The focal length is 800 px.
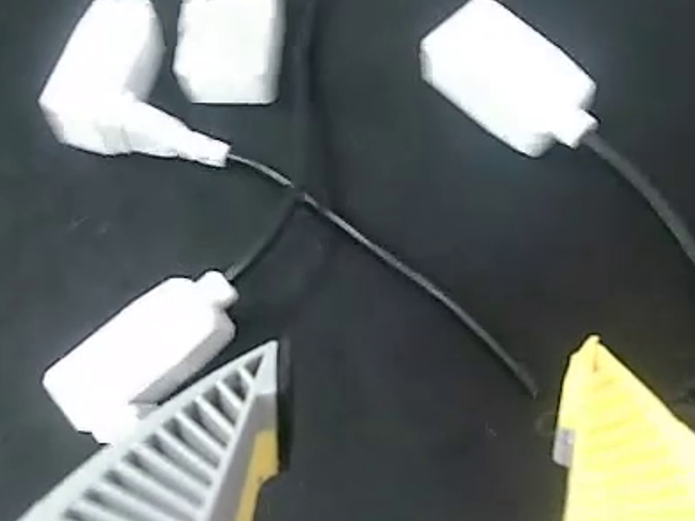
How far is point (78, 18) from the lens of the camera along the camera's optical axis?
1.001 ft

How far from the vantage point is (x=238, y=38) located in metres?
0.271

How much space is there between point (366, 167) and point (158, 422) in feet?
0.573

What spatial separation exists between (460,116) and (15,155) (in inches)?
6.19

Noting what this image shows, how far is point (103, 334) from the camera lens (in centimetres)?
22.3

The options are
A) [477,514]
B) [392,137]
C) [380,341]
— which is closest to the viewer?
[477,514]

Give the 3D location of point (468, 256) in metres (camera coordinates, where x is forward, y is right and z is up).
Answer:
(0.255, 0.038, 0.001)

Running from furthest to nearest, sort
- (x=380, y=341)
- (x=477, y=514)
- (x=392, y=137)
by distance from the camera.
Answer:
(x=392, y=137)
(x=380, y=341)
(x=477, y=514)

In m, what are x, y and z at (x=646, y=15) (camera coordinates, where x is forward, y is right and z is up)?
(0.282, 0.104, 0.086)

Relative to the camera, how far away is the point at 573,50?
280 millimetres

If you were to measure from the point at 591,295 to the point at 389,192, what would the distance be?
71 mm

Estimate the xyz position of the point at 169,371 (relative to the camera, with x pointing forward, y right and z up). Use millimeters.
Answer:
(223, -49, -31)

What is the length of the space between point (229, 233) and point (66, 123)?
0.066 metres

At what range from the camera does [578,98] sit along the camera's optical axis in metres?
0.253

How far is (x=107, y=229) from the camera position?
0.269 m

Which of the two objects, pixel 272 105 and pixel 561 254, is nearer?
pixel 561 254

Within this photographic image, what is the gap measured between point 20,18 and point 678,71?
0.242 m

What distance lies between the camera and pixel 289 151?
27.4cm

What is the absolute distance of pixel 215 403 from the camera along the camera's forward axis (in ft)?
0.377

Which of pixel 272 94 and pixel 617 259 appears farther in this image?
pixel 272 94

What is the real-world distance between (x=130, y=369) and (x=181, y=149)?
8.3cm

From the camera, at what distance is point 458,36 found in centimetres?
26.4

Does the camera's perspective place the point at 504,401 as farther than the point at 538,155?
No
